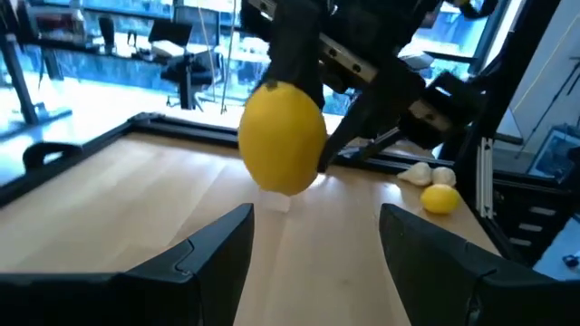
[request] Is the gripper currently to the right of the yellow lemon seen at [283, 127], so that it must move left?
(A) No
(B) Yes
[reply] B
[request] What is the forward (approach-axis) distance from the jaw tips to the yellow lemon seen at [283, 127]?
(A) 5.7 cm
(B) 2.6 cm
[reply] A
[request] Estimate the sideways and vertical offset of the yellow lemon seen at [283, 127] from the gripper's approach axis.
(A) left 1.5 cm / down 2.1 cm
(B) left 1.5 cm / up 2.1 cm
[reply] B
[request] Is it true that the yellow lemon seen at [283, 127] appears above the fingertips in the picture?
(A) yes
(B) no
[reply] A
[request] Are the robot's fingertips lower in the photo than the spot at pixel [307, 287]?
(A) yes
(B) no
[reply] B
